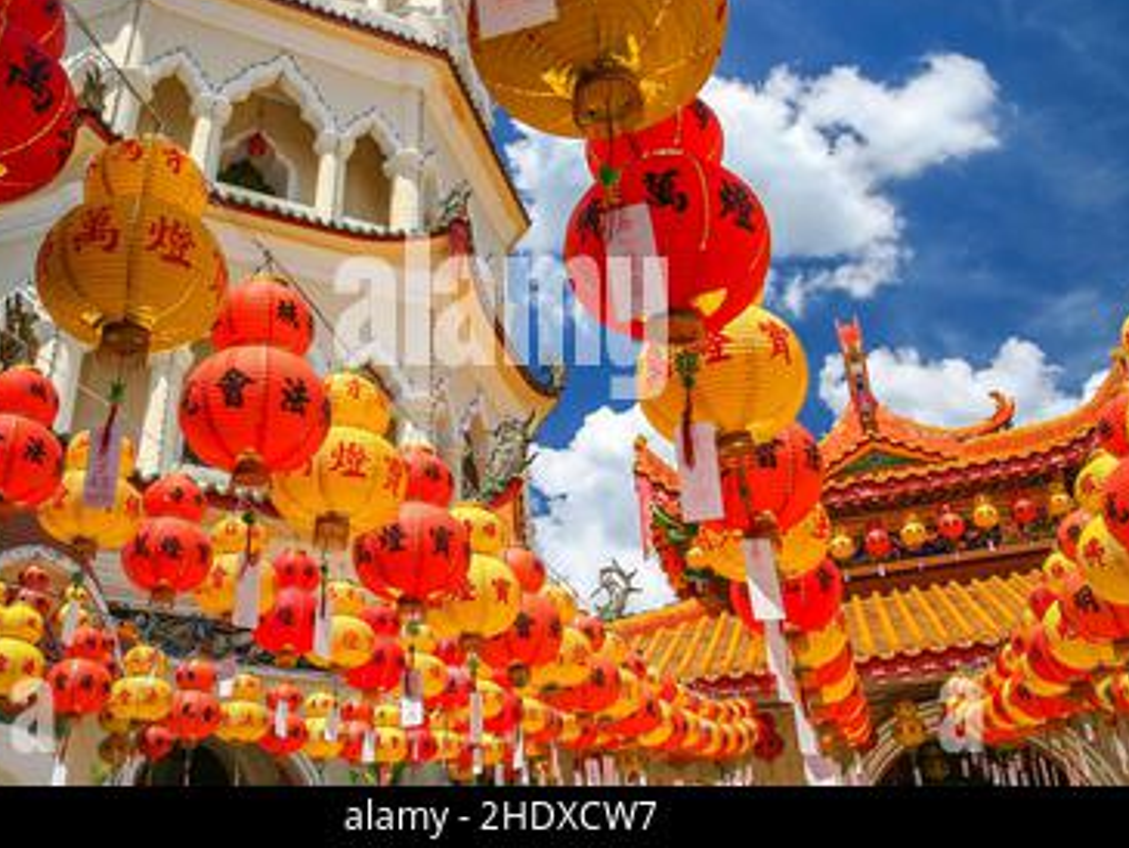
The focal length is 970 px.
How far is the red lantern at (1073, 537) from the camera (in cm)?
645.7
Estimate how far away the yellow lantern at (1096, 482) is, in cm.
593.0
